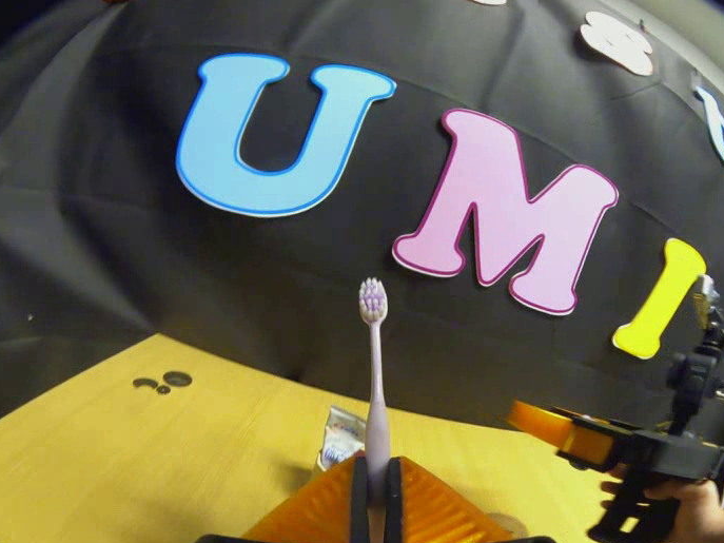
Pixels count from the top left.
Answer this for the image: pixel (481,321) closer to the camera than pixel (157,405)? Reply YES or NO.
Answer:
NO.
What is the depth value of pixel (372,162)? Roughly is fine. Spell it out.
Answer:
Fifty centimetres.
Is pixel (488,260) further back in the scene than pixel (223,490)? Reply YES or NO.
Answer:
YES.
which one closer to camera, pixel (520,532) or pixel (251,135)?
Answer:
Pixel (520,532).
